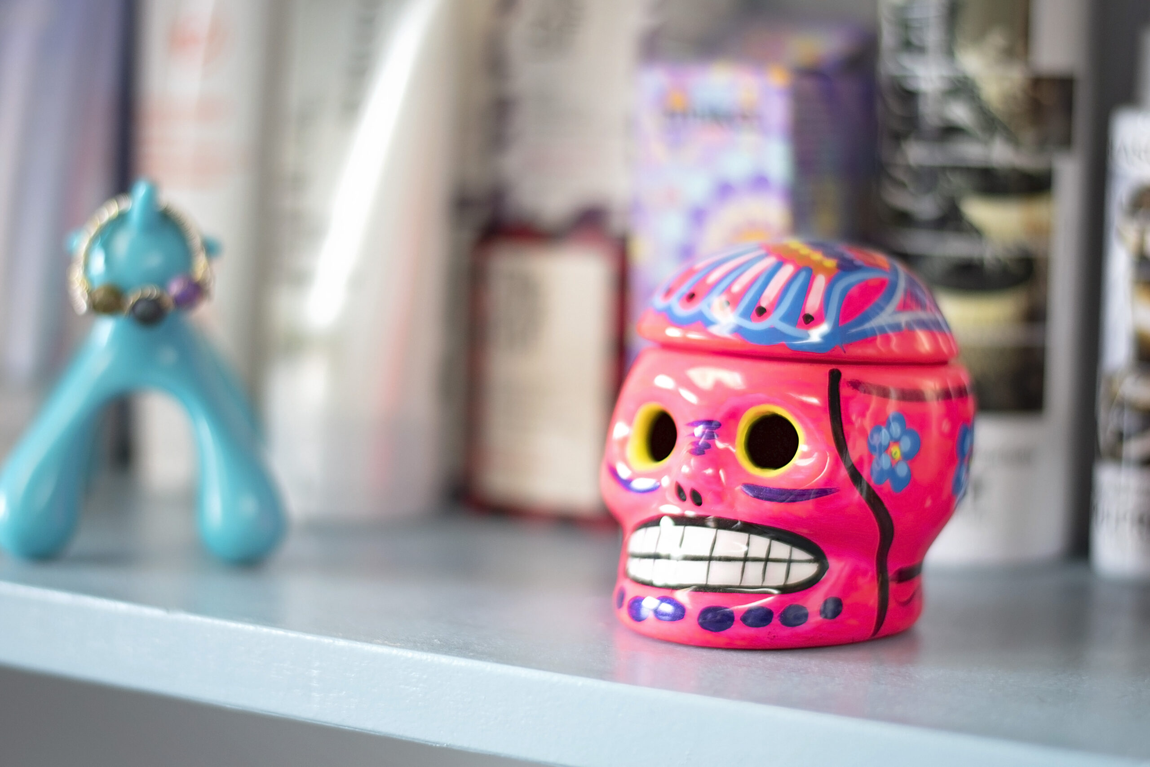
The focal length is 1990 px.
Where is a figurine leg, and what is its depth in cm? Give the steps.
Location: (228, 469)
Endpoints: (200, 350), (253, 559)
Size in pixels = √((253 − 200)² + (559 − 350)²) = 216 px
Actual size ≈ 6.3 cm
Depth = focal length × actual size / size in pixels = 1990 × 6.3 / 216 = 58.0 cm
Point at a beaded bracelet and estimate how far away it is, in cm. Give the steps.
Location: (144, 294)
Endpoints: (69, 268), (210, 277)
Size in pixels = √((210 − 69)² + (277 − 268)²) = 141 px
Actual size ≈ 4.0 cm
Depth = focal length × actual size / size in pixels = 1990 × 4.0 / 141 = 56.5 cm
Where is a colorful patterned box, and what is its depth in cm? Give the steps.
Location: (743, 160)
Endpoints: (633, 224), (869, 86)
Size in pixels = √((869 − 633)² + (224 − 86)²) = 273 px
Actual size ≈ 8.6 cm
Depth = focal length × actual size / size in pixels = 1990 × 8.6 / 273 = 62.7 cm
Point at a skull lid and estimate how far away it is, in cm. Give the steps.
Location: (799, 306)
Endpoints: (652, 299), (944, 320)
Size in pixels = √((944 − 652)² + (320 − 299)²) = 293 px
Actual size ≈ 7.4 cm
Depth = focal length × actual size / size in pixels = 1990 × 7.4 / 293 = 50.3 cm
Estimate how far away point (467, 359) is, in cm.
70.6
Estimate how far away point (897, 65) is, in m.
0.614
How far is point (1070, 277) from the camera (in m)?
0.621
